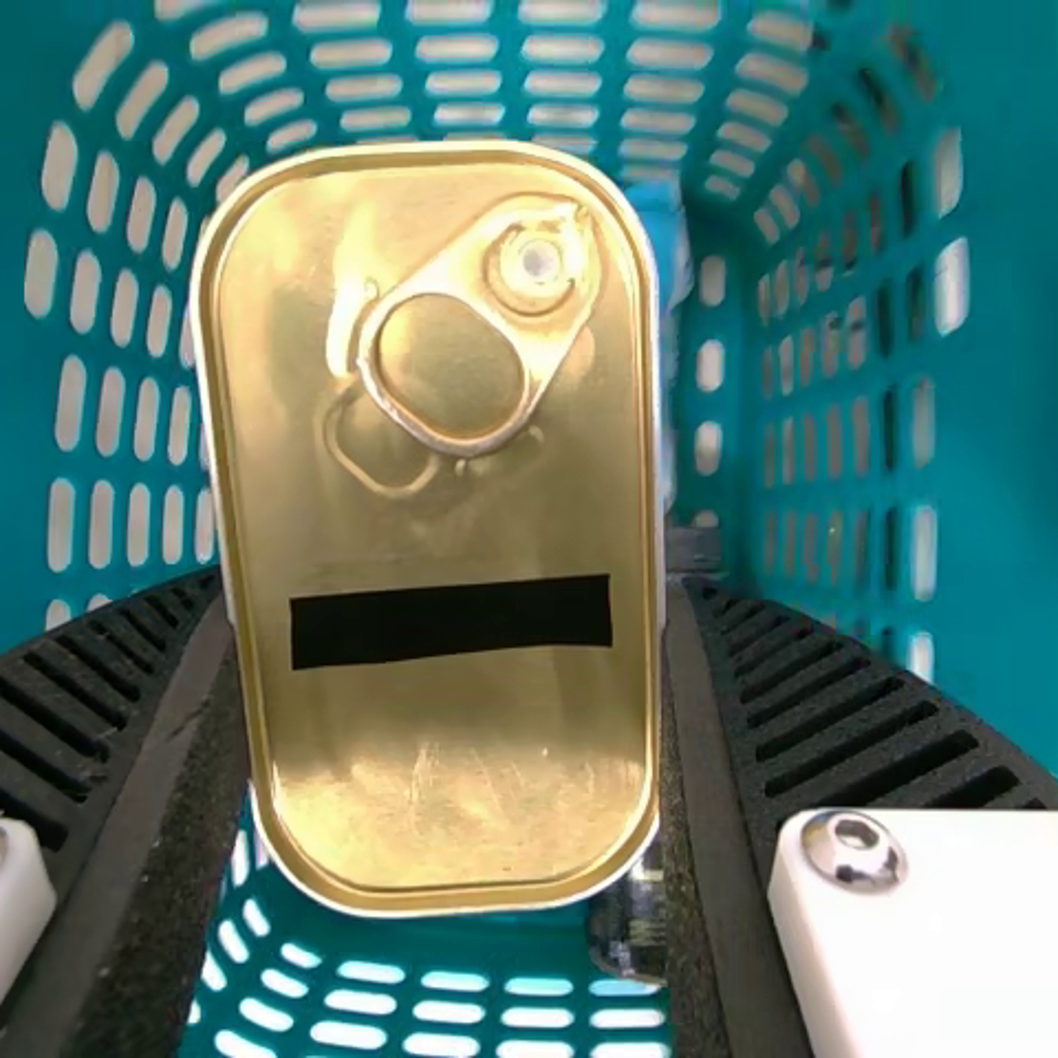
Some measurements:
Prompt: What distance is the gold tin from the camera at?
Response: Approximately 0.108 m.

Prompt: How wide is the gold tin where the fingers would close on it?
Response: Approximately 0.056 m.

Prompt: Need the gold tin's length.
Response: It's about 0.101 m long.

